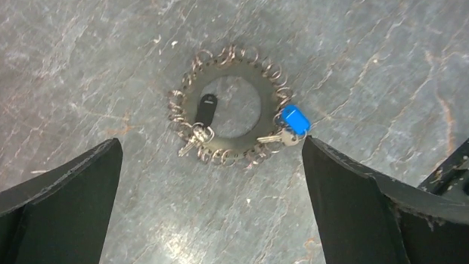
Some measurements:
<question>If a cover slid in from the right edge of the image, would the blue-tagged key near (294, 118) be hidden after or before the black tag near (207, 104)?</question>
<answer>Before.</answer>
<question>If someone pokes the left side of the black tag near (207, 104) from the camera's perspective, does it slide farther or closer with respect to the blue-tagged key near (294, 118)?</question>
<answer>Closer.</answer>
